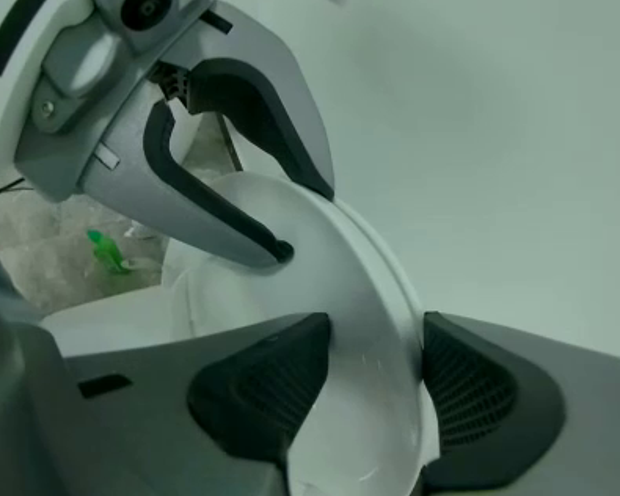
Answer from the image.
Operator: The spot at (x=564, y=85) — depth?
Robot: 13 centimetres.
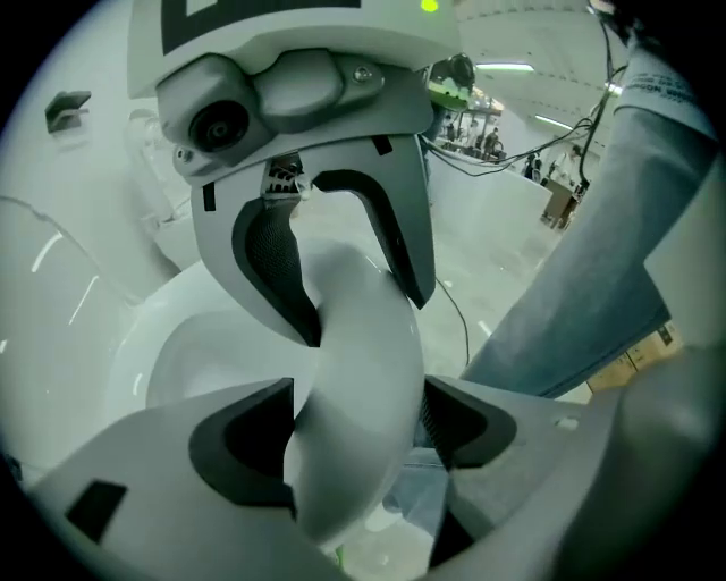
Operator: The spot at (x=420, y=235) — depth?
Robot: 9 centimetres.
